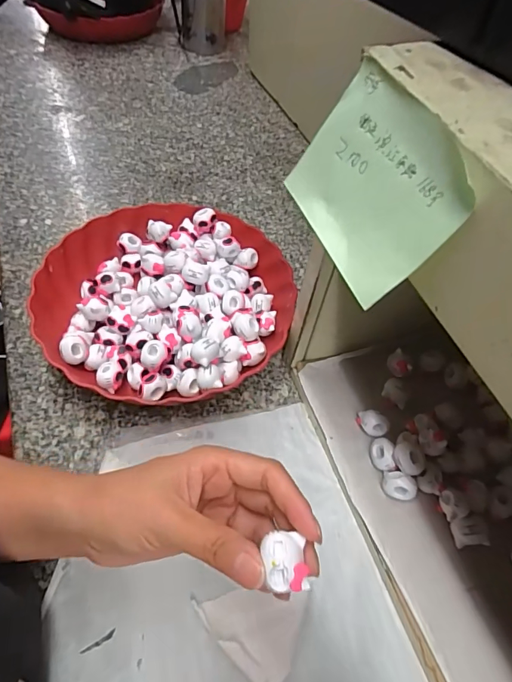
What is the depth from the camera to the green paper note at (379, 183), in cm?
20.3
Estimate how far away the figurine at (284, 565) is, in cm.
19.8
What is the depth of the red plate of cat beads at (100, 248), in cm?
43.1
